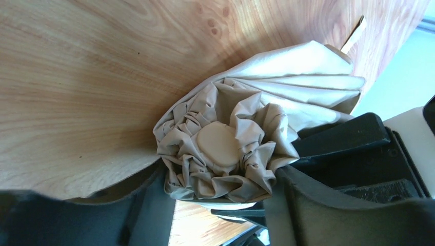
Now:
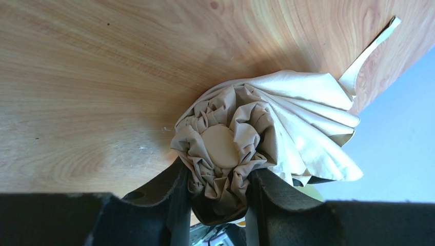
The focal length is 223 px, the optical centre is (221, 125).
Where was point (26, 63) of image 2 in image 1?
[79, 89]
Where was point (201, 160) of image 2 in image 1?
moved
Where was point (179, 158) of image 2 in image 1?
on the gripper
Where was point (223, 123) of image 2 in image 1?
moved
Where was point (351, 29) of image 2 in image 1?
[324, 41]
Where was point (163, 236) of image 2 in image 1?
on the gripper
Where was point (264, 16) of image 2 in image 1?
[253, 36]
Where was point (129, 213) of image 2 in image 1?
on the gripper
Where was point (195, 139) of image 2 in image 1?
moved
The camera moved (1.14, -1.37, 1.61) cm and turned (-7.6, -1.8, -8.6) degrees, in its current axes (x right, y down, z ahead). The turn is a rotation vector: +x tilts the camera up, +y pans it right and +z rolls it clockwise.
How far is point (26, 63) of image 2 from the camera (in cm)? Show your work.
Same point in image 1: (79, 89)
Lens distortion: small
Corrected for the turn = (79, 89) rotated by (7.6, 1.8, 8.6) degrees = (93, 38)
Disparity in x = 93 - 26 = 67 px
Pixels from centre = 93 - 221 = -128 px
Depth = (focal length * move right - pixels from centre * move ahead) / disparity = (223 * 1.14 - (-128) * 1.61) / 67 = (254.22 - (-206.08)) / 67 = 460.3 / 67 = 6.9 cm
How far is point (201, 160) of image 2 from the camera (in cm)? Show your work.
Same point in image 1: it moved, so can't triangulate
Depth by eye: about 10.7 cm
